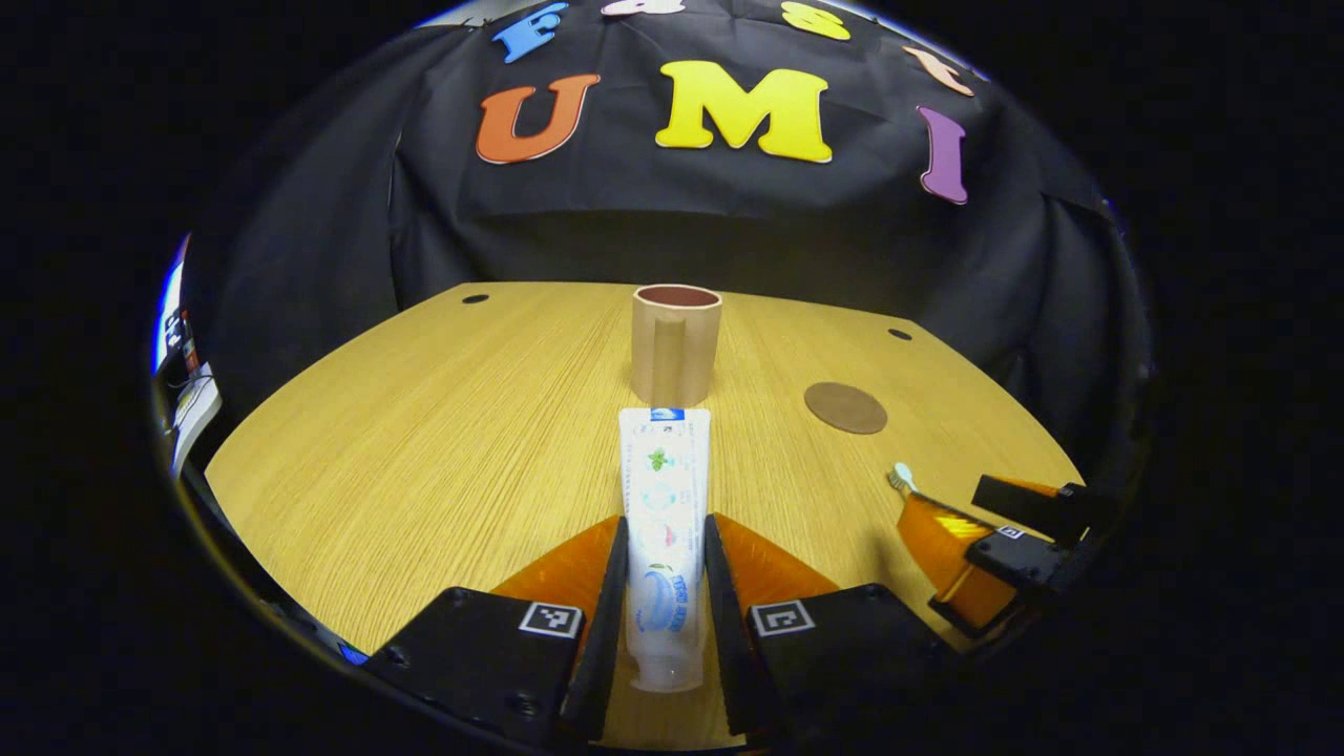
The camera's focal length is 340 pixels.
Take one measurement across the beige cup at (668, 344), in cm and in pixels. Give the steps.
True size ≈ 6.4 cm
Edges: (632, 343), (715, 347)
Apparent size = √((715 − 632)² + (347 − 343)²) = 83 px
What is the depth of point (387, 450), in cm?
18.9
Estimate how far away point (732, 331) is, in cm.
43.1
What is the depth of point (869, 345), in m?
0.429
